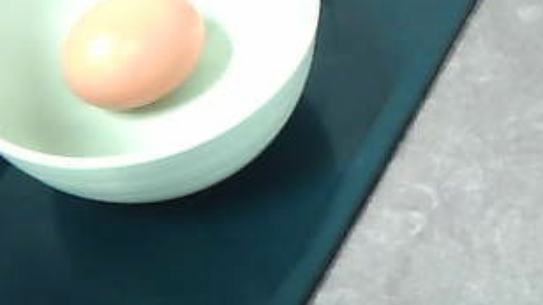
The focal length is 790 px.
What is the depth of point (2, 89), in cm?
29.1
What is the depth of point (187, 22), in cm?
30.2
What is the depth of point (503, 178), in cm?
30.3
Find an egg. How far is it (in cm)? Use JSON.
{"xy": [133, 48], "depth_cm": 29.4}
